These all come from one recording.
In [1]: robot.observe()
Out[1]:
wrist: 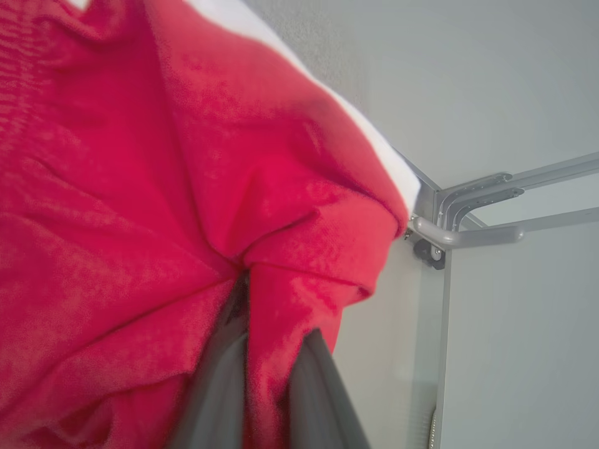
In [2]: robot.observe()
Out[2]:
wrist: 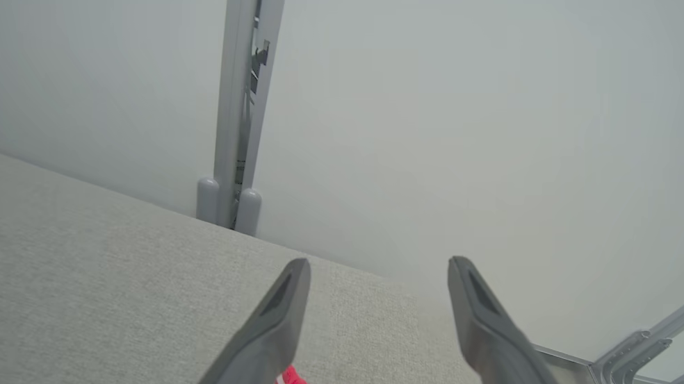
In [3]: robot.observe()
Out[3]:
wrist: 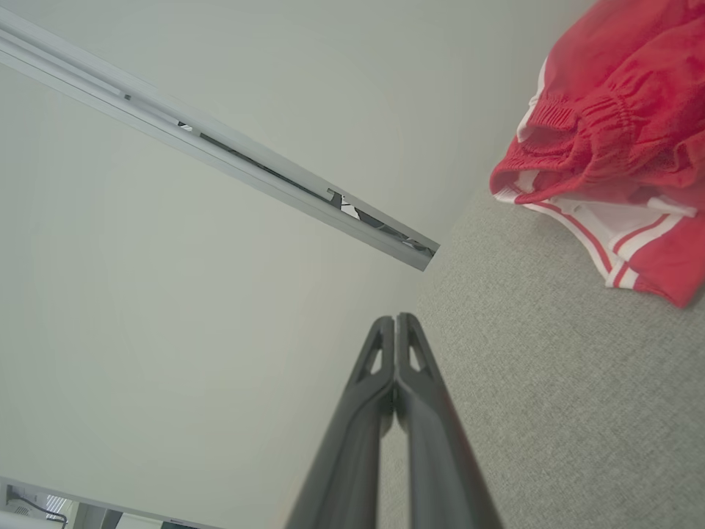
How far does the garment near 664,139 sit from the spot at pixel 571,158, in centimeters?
approximately 4.0 centimetres
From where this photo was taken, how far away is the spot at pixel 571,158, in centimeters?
approximately 17.8 centimetres
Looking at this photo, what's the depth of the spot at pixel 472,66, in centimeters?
approximately 65.6 centimetres
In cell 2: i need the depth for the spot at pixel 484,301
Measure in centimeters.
approximately 8.2 centimetres
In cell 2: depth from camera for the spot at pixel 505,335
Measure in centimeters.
approximately 6.9 centimetres
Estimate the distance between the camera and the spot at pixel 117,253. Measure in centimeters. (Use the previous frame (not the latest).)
approximately 34.6 centimetres
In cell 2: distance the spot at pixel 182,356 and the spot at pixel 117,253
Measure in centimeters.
approximately 13.7 centimetres
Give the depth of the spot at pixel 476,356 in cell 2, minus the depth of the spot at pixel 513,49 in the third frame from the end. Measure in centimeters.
-42.7 centimetres
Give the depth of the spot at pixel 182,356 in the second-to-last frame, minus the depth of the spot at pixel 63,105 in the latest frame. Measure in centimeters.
-39.6 centimetres
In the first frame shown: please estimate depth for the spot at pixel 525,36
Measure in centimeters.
approximately 48.7 centimetres
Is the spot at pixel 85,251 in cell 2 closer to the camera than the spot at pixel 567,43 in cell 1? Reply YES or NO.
YES
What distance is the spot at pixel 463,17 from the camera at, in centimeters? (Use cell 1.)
approximately 48.1 centimetres
